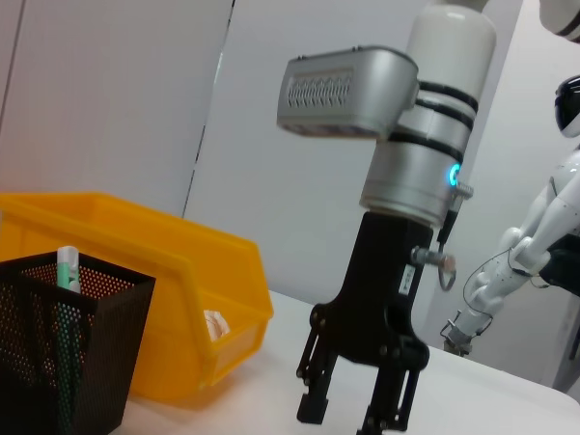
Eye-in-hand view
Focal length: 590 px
In this image, the depth of point <382, 27> is roughly eight hundred thirty-seven millimetres.
Between point <350, 301> and point <252, 39>, the more distant from the lens is point <252, 39>.
Judging by eye, point <182, 357> is four hundred forty-one millimetres from the camera.
Seen from the camera, of point <147, 158> and point <101, 51> the further one is point <147, 158>.
In camera coordinates, point <519, 109> has a depth of two thousand three hundred thirty-nine millimetres.
The Euclidean distance from point <182, 357> to point <101, 51> measures three hundred fifty-seven millimetres.
Point <147, 158> and point <519, 109> are one thousand nine hundred forty millimetres apart.
